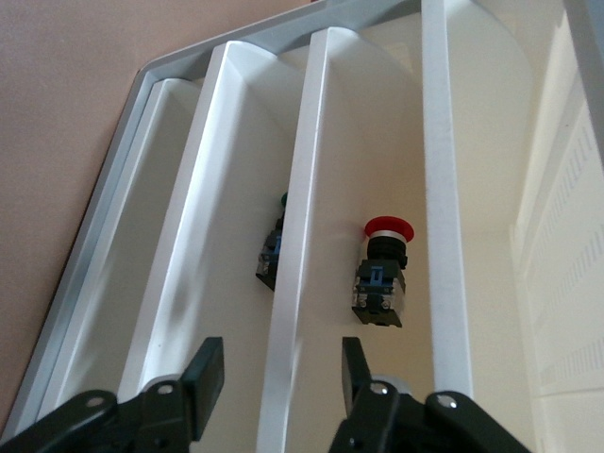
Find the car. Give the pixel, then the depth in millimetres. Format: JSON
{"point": null, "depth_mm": null}

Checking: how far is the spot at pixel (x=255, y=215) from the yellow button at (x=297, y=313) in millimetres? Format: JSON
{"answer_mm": null}

Please identify which of the spot at pixel (x=168, y=187) and the spot at pixel (x=322, y=126) is nearest the camera. Format: JSON
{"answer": "spot at pixel (x=322, y=126)"}

I'd like to know which is nearer the camera: the spot at pixel (x=107, y=394) or the red-capped button. Format: JSON
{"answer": "spot at pixel (x=107, y=394)"}

